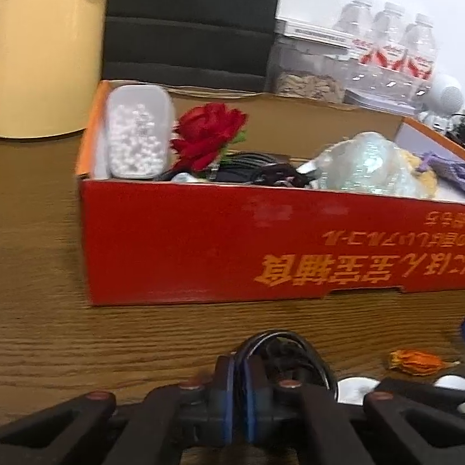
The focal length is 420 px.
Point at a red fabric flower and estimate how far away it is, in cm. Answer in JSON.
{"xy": [209, 128], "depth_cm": 25.9}
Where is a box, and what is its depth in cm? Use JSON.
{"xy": [156, 241], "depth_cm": 18.8}
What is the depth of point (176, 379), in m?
0.178
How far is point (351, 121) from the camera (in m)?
0.423
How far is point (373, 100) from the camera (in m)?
0.568
